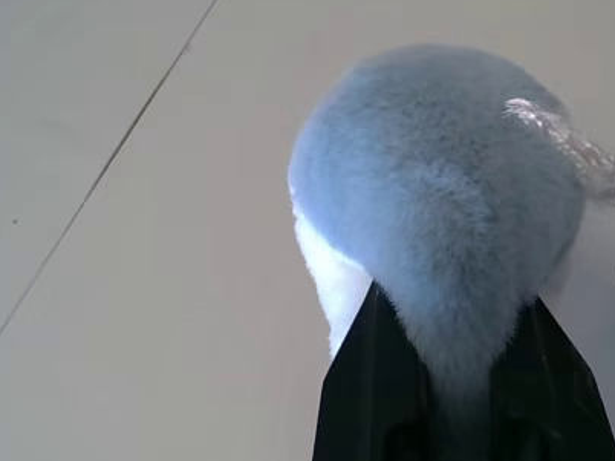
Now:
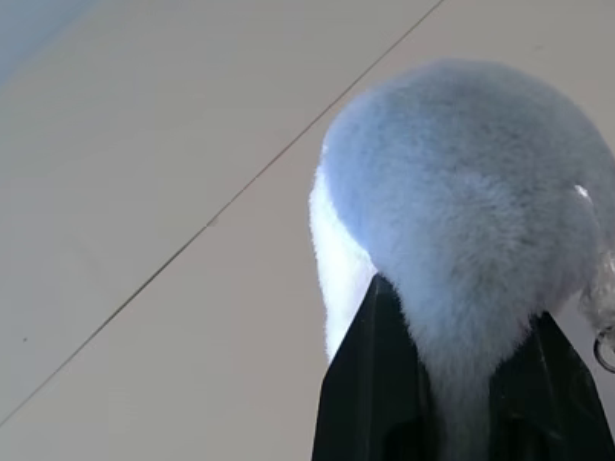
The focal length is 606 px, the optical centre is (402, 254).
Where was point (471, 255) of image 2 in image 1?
moved
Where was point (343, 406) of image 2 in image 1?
on the gripper
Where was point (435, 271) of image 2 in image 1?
moved
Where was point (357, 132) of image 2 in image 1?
moved
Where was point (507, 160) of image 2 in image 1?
moved
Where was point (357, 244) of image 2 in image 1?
moved
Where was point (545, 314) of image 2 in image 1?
on the gripper
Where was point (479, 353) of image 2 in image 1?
moved
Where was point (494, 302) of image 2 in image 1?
moved
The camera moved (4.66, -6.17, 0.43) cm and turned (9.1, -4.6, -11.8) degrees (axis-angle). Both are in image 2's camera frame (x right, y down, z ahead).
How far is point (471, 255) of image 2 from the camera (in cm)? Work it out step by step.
Match in image 1: it moved, so can't triangulate
Depth ≈ 9.9 cm
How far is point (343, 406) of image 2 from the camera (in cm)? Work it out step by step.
Match in image 1: it moves with the camera, so can't triangulate
Depth ≈ 8.4 cm
